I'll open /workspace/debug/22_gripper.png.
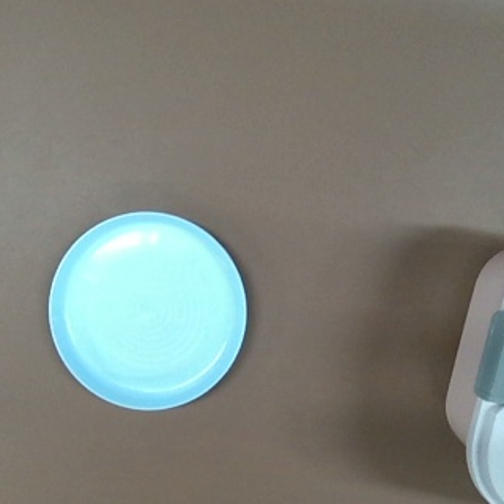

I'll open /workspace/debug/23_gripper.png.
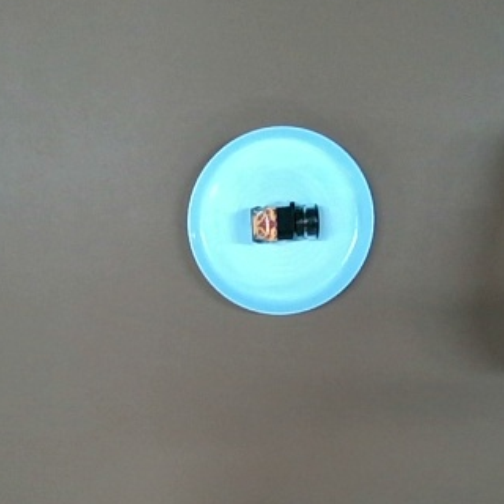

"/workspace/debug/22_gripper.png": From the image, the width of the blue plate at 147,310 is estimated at 18.7 cm.
